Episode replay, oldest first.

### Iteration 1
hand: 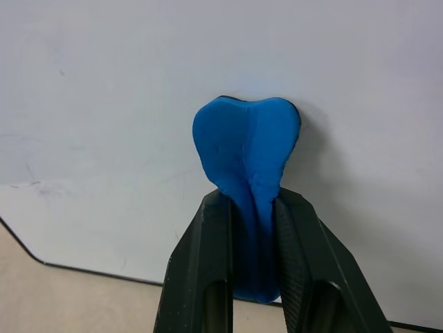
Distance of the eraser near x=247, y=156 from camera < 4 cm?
No.
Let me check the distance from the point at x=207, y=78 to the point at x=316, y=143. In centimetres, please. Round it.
About 4 cm.
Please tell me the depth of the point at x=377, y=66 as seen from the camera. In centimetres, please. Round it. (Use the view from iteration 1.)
About 8 cm.
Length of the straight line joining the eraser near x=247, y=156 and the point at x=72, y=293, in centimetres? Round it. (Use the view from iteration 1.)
About 20 cm.

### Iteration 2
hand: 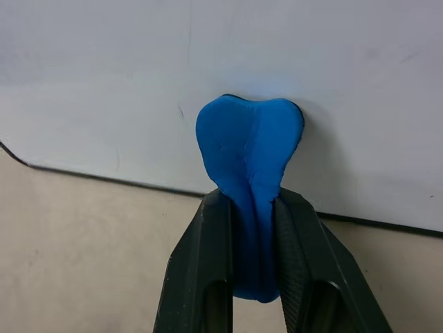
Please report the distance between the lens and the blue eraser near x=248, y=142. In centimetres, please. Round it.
About 9 cm.
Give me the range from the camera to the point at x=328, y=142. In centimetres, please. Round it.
About 10 cm.
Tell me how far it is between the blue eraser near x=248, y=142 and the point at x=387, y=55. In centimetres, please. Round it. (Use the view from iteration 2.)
About 4 cm.
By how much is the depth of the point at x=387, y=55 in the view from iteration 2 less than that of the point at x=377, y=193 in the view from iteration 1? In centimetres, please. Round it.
3 cm.
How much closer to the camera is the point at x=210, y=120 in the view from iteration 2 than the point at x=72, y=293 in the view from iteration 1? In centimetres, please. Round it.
12 cm.
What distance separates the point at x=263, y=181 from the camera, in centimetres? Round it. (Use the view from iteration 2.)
About 9 cm.
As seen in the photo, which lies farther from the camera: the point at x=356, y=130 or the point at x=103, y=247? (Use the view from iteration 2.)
The point at x=103, y=247.
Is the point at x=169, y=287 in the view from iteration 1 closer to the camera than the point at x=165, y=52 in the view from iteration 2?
Yes.
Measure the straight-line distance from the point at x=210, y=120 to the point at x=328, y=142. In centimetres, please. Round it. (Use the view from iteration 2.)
About 4 cm.
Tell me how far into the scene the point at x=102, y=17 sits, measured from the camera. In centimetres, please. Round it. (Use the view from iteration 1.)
About 9 cm.
